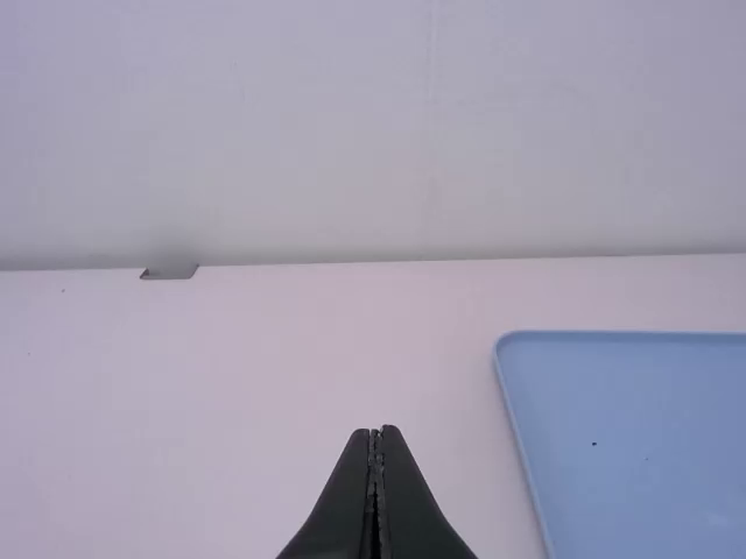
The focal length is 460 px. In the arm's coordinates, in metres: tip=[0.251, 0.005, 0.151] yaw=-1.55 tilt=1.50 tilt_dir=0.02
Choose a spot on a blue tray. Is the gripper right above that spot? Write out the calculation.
Blue tray: at (628, 443)
Spot straight below the gripper: below the picture
Gap right in the picture ≈ 0.178 m
Gap up in the picture ≈ 0.159 m
Picture right, in the arm's axes = (cos(yaw), sin(yaw)) = (cos(-1.55), sin(-1.55)) = (0.021, -1.000)
Picture up, in the arm's axes = (-sin(yaw), cos(yaw)) = (1.000, 0.021)
Move = gap right · picture right + gap up · picture up = 0.178 · (0.021, -1.000) + 0.159 · (1.000, 0.021) = (0.163, -0.175) m
Goal = tip + move = (0.251, 0.005) + (0.163, -0.175) = (0.414, -0.170) m
Distance to move = √(0.163² + (-0.175)²) = 0.239 m
Lined up (within 0.02 m)? 0.239 ≥ 0.02, so no
